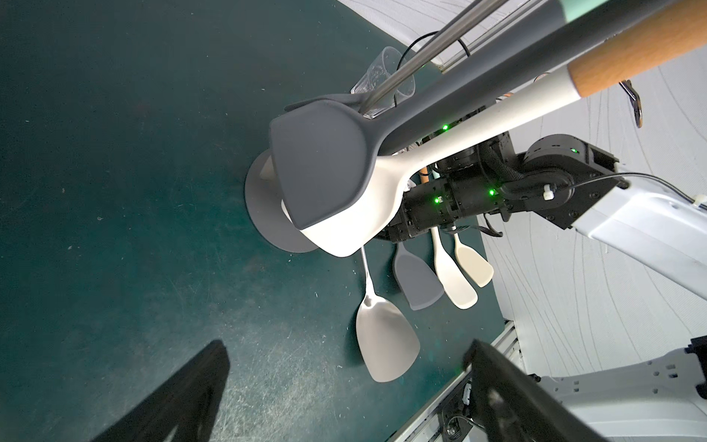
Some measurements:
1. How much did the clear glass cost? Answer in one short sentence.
The photo doesn't show what the glass cost, so I can't tell.
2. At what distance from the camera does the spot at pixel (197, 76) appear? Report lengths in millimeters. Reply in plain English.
The estimated depth of the spot at pixel (197, 76) from the camera is 280 millimeters.
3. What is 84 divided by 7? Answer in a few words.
It is 12.
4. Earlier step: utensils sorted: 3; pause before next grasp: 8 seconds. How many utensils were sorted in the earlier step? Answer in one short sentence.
In the earlier step, 3 utensils were sorted.
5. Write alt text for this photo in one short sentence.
A robot arm and several spatulas are seen over a dark green tabletop.
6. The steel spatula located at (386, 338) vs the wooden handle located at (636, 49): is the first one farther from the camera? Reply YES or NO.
YES
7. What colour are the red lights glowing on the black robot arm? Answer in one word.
Green
